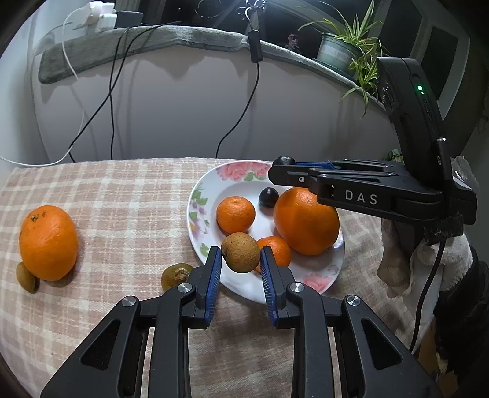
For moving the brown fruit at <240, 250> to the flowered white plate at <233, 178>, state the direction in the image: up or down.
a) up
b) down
a) up

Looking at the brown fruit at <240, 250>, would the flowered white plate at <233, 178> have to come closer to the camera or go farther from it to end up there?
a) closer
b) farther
a) closer

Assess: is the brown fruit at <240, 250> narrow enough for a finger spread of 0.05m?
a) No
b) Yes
b) Yes

